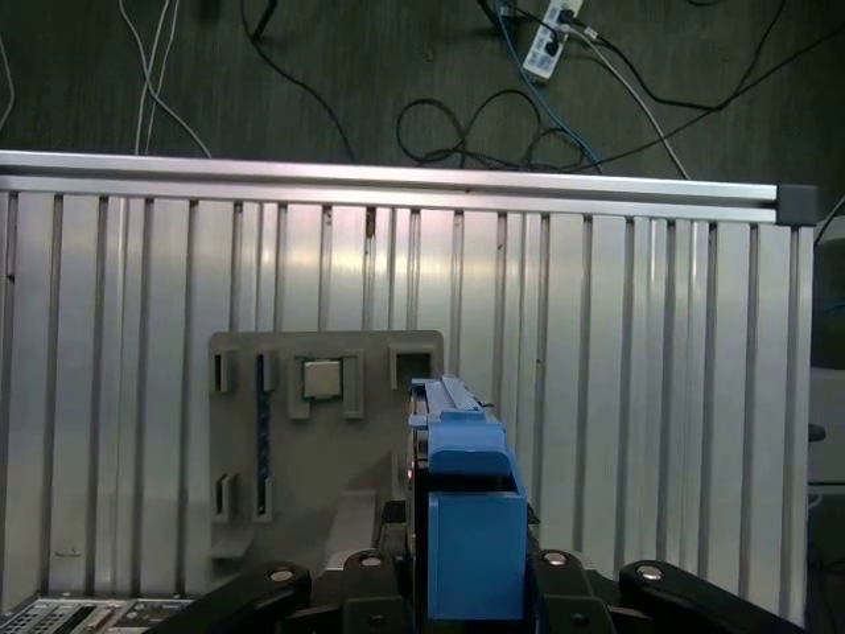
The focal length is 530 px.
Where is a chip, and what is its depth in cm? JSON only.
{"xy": [320, 379], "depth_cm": 45.6}
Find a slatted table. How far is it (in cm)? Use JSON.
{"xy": [634, 396], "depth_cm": 48.3}
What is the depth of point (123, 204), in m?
0.468
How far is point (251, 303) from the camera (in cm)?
47.1
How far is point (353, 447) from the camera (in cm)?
46.4
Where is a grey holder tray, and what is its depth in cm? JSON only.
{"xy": [330, 462], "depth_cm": 46.4}
